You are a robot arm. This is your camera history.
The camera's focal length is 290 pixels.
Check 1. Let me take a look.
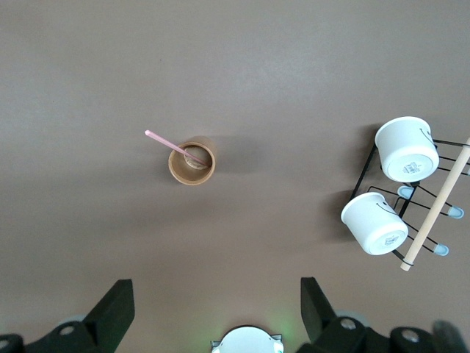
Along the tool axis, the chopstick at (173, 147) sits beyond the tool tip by 0.325 meters.
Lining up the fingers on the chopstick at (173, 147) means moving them 0.092 meters left and 0.073 meters up.
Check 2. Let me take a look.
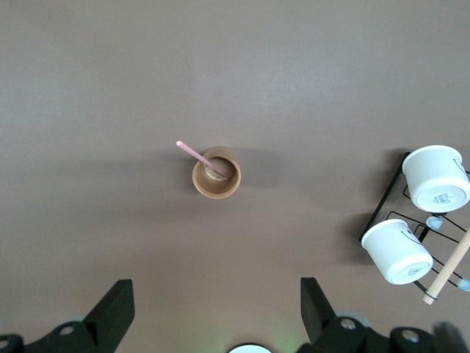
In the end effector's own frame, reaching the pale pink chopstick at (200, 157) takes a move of 0.045 meters left, 0.057 meters up and 0.301 meters forward.
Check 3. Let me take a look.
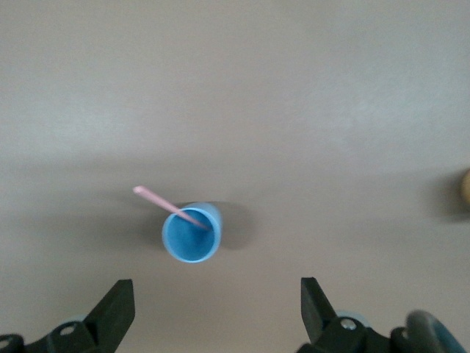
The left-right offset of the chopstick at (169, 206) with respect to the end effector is 0.077 meters left.
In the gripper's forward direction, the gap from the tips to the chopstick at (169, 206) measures 0.219 meters.
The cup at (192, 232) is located 0.340 meters from the end effector's fingertips.
